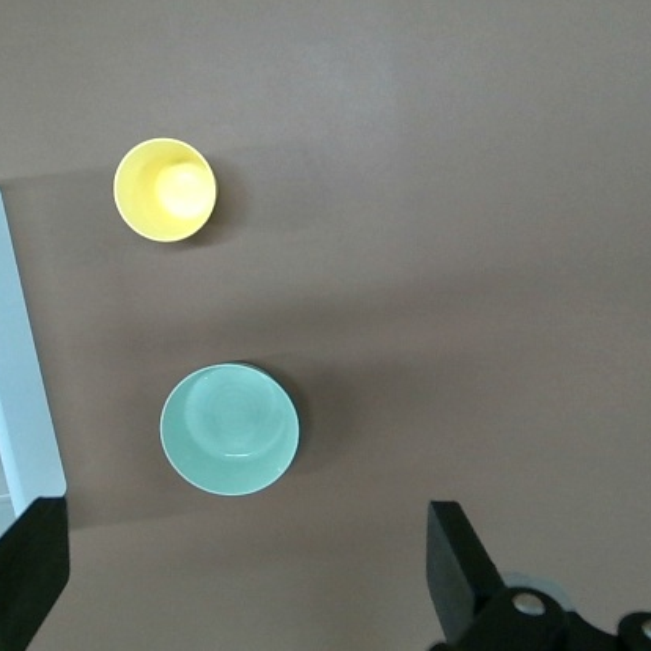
Give the up/down error between the gripper's forward axis and the yellow cup, measured in the wrist camera view. (Unit: cm) -> Approximately 11.7 centimetres up.
How far must I push the gripper forward so the fingertips line up with the yellow cup? (Unit: cm) -> 37.9 centimetres.
Is the pale mint-green bowl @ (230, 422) rightward of where the gripper currently is? Yes or no? -> No.
lateral delta fingertips to the yellow cup
(Unit: cm) -> Close to 10.0 centimetres to the left.
Along the approach vector, what's the offset from the TCP to the pale mint-green bowl? (Unit: cm) -> 39.8 centimetres.
